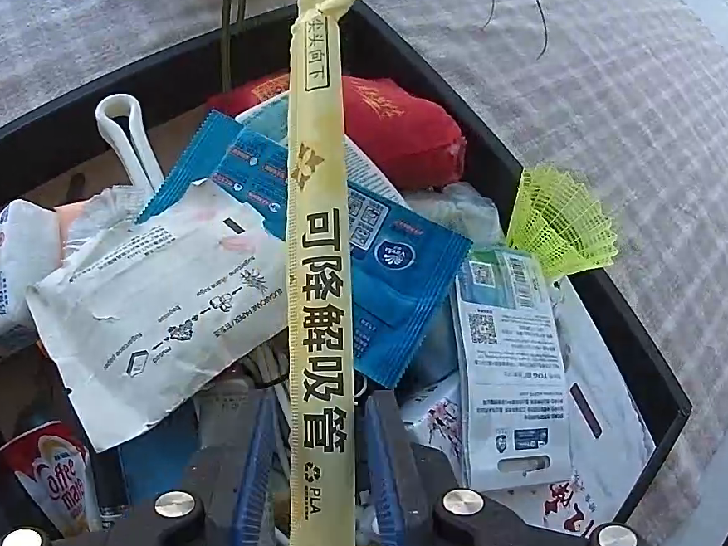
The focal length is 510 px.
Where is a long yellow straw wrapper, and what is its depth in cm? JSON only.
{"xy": [320, 307], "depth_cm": 11.6}
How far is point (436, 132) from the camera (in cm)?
24.0
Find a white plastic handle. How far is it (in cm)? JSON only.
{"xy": [125, 133], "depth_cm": 22.6}
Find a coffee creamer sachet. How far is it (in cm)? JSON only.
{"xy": [59, 477], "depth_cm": 18.4}
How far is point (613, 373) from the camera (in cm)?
23.1
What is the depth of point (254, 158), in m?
0.208
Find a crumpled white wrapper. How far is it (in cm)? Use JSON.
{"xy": [154, 315], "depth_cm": 16.1}
